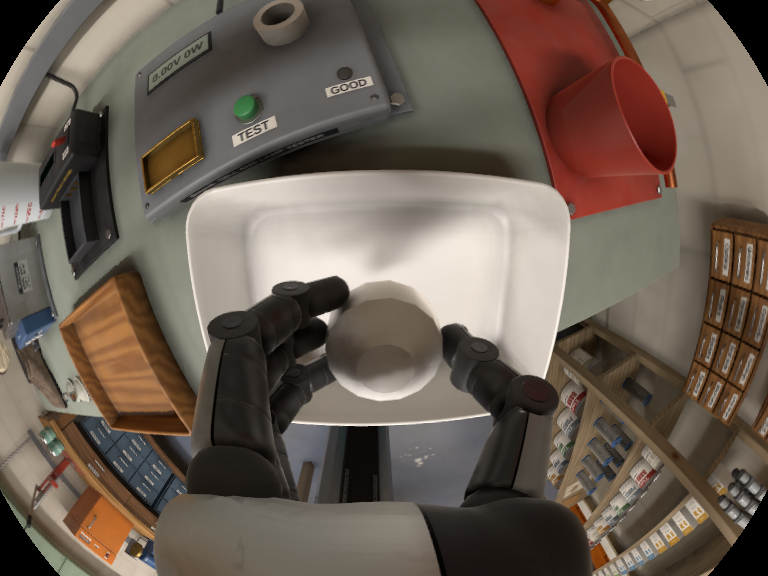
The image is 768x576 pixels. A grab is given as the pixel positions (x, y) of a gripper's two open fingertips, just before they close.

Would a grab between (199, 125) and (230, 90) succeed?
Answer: No

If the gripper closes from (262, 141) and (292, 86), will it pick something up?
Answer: No

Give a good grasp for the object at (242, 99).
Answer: [[233, 128], [266, 91]]

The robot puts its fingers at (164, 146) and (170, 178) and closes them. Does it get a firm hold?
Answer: No

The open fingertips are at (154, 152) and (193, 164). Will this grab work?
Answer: No

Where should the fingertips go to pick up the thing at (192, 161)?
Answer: [[167, 127], [176, 193]]

